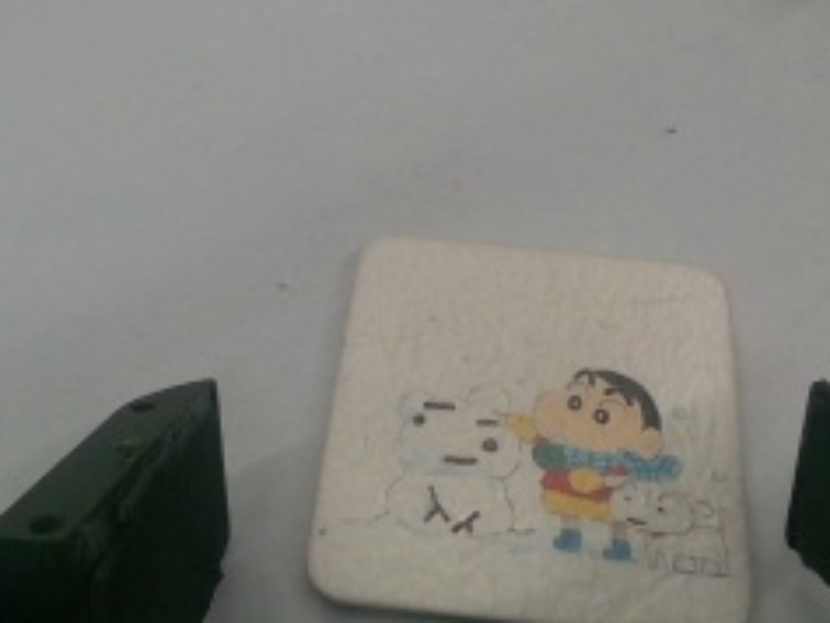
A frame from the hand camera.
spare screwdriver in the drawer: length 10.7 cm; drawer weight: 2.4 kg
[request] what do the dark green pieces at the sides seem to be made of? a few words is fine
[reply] hard plastic, it seems
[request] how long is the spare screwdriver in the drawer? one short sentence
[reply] the spare screwdriver is 10.7 cm long.
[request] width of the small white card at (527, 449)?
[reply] about 58 millimetres
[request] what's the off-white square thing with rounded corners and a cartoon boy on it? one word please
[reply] coaster
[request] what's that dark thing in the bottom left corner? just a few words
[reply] a gripper jaw
